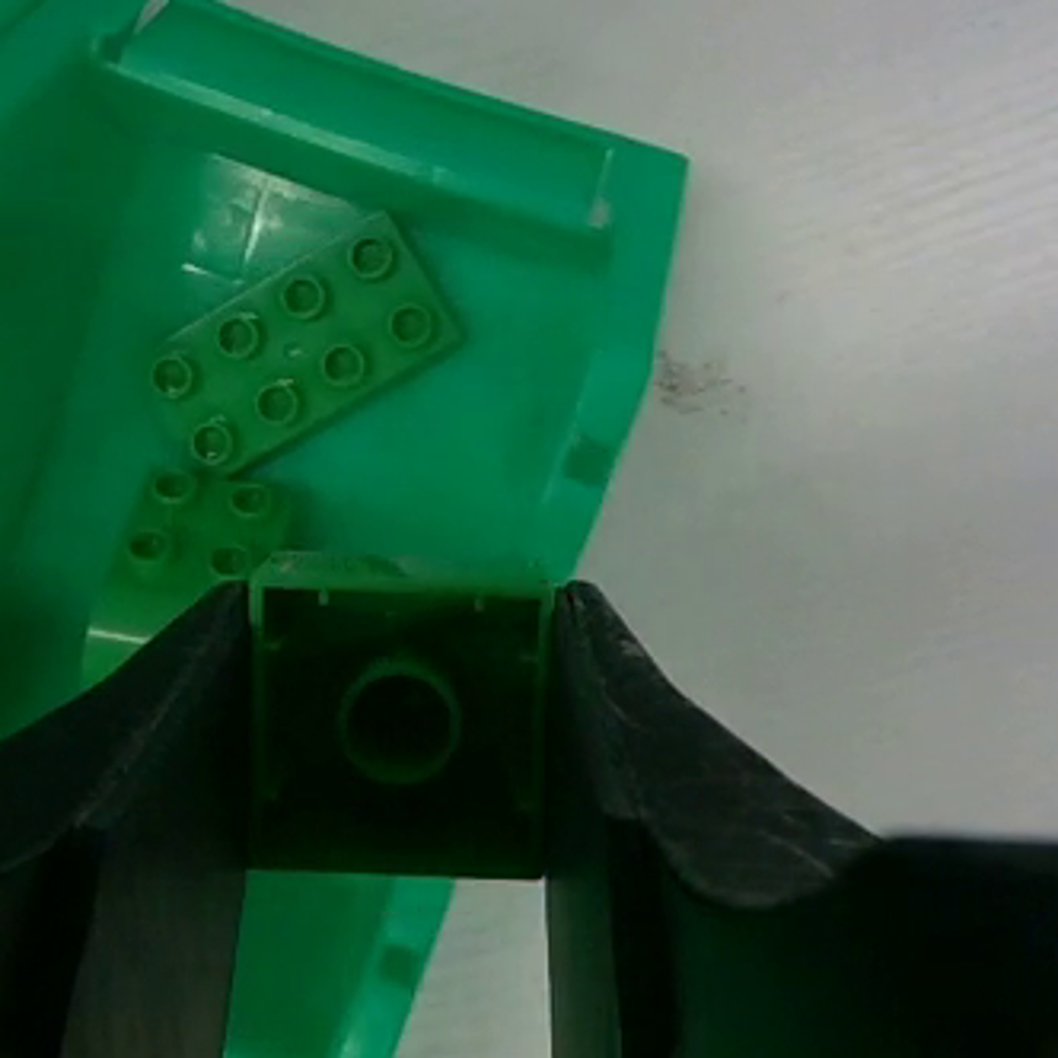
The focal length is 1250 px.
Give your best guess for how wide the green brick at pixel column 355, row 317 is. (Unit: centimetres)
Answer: 3.1 centimetres
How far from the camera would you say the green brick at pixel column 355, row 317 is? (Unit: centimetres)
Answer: 25.9 centimetres
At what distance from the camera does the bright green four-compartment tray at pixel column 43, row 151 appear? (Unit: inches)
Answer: 8.4 inches
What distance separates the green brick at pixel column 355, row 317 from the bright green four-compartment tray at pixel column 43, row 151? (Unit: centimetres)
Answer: 7.1 centimetres
